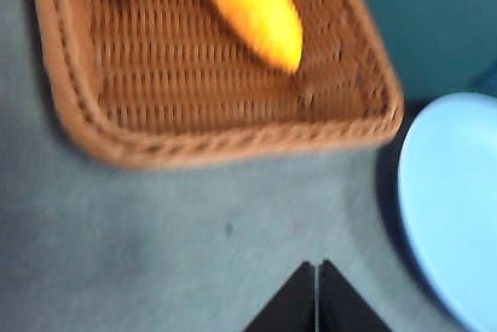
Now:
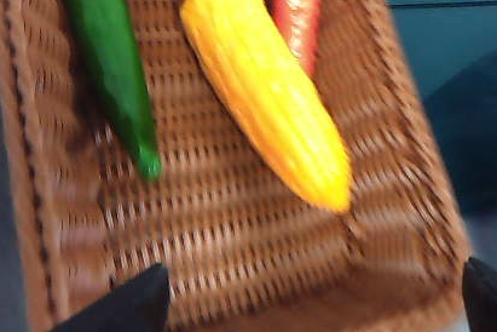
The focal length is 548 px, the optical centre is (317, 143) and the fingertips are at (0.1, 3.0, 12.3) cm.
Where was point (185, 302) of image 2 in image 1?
[166, 118]
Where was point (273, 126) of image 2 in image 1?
out of view
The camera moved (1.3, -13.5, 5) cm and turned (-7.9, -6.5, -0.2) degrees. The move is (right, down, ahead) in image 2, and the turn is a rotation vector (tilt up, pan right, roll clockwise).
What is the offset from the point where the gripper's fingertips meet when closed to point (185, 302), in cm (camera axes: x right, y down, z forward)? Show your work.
In image 1: (166, 118)
Lens distortion: small
With the camera's turn undone = (166, 118) rotated by (7.9, 6.5, 0.2) degrees = (230, 42)
Parallax in y = 42 - 302 = -260 px
Pixels from centre = 42 - 143 = -101 px
Depth = (focal length * move down - pixels from centre * move ahead) / parallax = (548 * (-13.5) - (-101) * 5) / (-260) = (-7398 - (-505)) / (-260) = -6893 / (-260) = 26.5 cm
Right of the camera = (x - centre x) * depth / focal length = (185 - 317) * 26.5 / 548 = -6.4 cm
Down from the camera = (y - centre y) * depth / focal length = (302 - 143) * 26.5 / 548 = 7.7 cm
Offset = (right, down, depth) - fingertips = (-6.4, 7.7, 26.5) - (0.1, 3.0, 12.3) = (-6.5, 4.7, 14.2) cm
Would closing now pinch that exact spot? no
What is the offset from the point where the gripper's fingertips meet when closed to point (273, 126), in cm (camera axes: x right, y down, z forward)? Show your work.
In image 1: out of view, so can't triangulate
Depth by eye ≈ 27.7 cm
Right of the camera = (x - centre x) * depth / focal length = (273 - 317) * 27.7 / 548 = -2.2 cm
Down from the camera = (y - centre y) * depth / focal length = (126 - 143) * 27.7 / 548 = -0.9 cm
Offset = (right, down, depth) - fingertips = (-2.2, -0.9, 27.7) - (0.1, 3.0, 12.3) = (-2.3, -3.9, 15.4) cm
Would closing now pinch that exact spot? no
